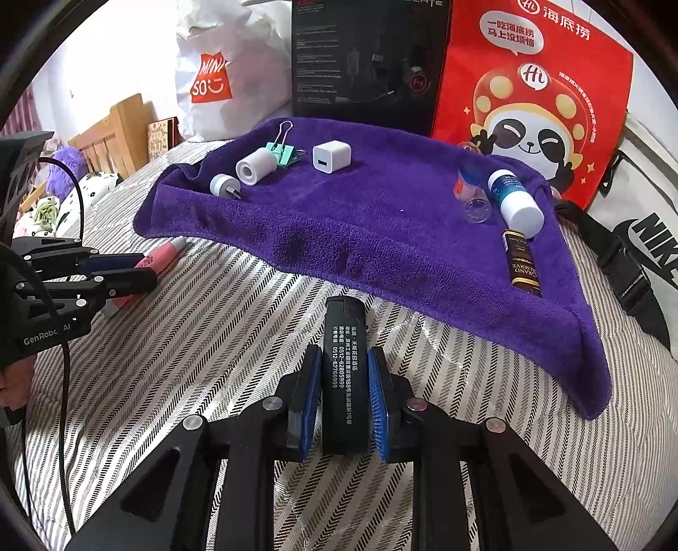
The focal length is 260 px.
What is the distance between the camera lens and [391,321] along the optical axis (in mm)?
141

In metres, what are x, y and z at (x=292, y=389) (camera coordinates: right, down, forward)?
(-0.019, 0.037, 0.089)

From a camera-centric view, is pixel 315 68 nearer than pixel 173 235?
No

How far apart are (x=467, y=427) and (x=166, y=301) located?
17.9 centimetres

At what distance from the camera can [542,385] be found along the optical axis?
11.1cm

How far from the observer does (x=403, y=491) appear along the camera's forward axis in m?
0.085

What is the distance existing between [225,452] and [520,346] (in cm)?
15.1

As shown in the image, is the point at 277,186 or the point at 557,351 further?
the point at 277,186

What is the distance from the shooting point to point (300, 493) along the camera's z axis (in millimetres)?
83

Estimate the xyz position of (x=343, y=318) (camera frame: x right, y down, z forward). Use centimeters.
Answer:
(-0.1, 1.5, 13.0)

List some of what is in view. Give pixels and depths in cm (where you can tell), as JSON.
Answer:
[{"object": "purple towel", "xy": [382, 237], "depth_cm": 12.5}, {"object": "clear cup", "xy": [477, 208]}]

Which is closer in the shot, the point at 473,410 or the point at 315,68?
the point at 473,410

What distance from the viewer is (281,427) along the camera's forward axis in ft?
0.231

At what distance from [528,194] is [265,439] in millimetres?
251

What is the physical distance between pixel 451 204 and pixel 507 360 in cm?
14.8

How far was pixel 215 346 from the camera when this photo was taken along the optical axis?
0.128m

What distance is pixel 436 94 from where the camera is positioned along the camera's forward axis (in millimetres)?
234

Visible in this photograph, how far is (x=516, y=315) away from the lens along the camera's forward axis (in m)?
0.110
